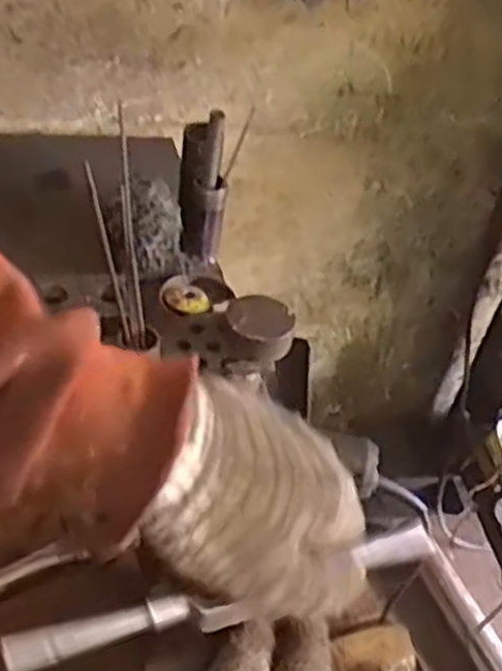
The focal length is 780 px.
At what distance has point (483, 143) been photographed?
1.21m

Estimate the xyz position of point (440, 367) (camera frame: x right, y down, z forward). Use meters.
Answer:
(0.398, 0.068, 1.608)

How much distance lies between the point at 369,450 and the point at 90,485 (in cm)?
41.8

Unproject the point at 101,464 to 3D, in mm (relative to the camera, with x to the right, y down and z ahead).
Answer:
(-59, 52, 311)

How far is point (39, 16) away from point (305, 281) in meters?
0.61

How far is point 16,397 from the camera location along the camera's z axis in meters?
0.30

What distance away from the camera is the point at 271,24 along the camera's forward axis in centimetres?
104.3

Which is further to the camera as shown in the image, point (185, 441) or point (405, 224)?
point (405, 224)

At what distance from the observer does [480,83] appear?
1.23 metres

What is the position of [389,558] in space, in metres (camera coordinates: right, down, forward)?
(0.069, 0.111, 0.378)

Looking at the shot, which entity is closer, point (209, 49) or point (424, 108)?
point (209, 49)

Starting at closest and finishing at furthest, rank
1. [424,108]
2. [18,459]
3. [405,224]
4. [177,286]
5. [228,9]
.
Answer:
[18,459] → [177,286] → [228,9] → [424,108] → [405,224]

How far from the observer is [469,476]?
5.010 feet

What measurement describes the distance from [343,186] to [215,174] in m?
0.43

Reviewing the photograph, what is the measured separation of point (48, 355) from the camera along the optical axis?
297 mm

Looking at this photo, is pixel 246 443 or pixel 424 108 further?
pixel 424 108

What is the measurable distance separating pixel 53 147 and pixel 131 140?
0.13m

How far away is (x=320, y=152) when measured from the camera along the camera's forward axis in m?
1.23

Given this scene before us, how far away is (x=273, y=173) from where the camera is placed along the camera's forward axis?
4.009 ft

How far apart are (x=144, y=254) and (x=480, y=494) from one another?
0.79 m

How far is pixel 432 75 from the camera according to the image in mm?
1198

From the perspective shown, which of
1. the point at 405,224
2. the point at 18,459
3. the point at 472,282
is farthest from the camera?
the point at 472,282

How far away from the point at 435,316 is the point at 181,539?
1.29 metres
